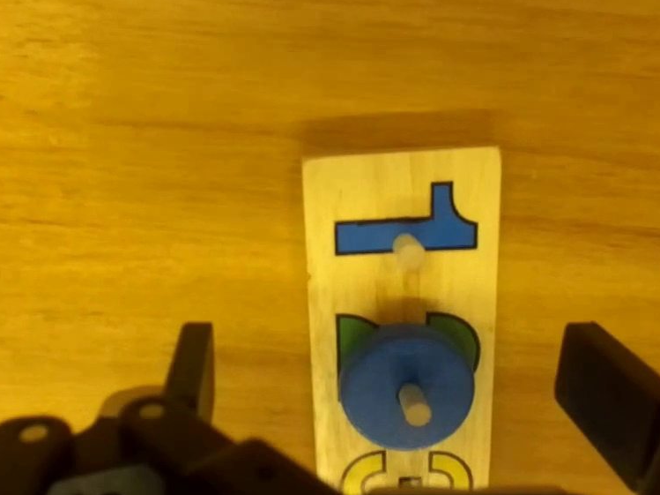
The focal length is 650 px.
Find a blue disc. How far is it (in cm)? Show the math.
Pixel: (404, 356)
Endpoints: (361, 433), (452, 342)
Size in the image = sqrt((452 - 361)^2 + (433 - 342)^2) = 129 px
Real size ≈ 3.8 cm
Depth = focal length * real size / size in the image = 650 * 3.8 / 129 = 19.1 cm
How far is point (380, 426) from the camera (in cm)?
19.0
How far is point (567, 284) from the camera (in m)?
0.194
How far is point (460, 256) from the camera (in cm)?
18.7
